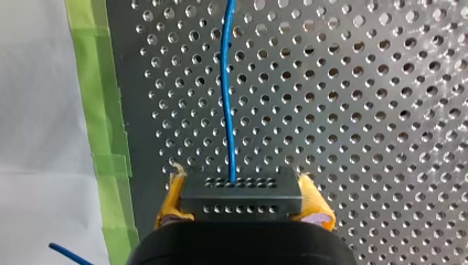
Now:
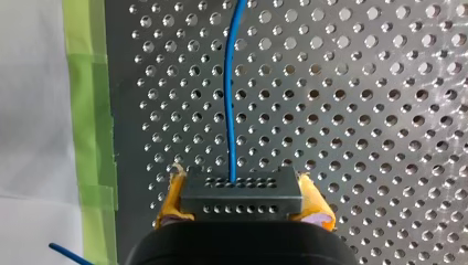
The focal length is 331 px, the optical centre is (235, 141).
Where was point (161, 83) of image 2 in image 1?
[163, 51]
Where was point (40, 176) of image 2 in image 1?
[55, 150]
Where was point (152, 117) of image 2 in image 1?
[157, 85]
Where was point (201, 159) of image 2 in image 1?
[206, 122]
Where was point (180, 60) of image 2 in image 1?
[179, 26]
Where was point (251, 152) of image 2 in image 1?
[253, 112]
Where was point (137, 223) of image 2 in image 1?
[150, 187]
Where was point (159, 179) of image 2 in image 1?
[168, 145]
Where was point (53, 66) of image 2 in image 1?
[58, 42]
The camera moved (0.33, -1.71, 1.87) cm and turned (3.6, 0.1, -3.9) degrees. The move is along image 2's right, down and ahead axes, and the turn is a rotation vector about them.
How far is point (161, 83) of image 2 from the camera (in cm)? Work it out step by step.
Same point in image 1: (163, 51)
Lens distortion: small
Corrected for the turn = (163, 51) rotated by (-3.6, -0.1, 3.9) degrees = (169, 68)
Disparity in y = 68 − 83 = -15 px
Pixels from centre = 68 − 141 = -73 px
Depth = (focal length × move down − pixels from centre × move ahead) / disparity = (331 × (-1.71) − (-73) × 1.87) / (-15) = (-566.01 − (-136.51)) / (-15) = -429.5 / (-15) = 28.6 cm
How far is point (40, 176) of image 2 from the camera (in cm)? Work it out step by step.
Same point in image 1: (55, 150)
Lens distortion: small
Corrected for the turn = (55, 150) rotated by (-3.6, -0.1, 3.9) degrees = (53, 159)
Disparity in y = 159 − 176 = -17 px
Pixels from centre = 159 − 141 = 18 px
Depth = (focal length × move down − pixels from centre × move ahead) / disparity = (331 × (-1.71) − 18 × 1.87) / (-17) = (-566.01 − 33.66) / (-17) = -599.67 / (-17) = 35.3 cm
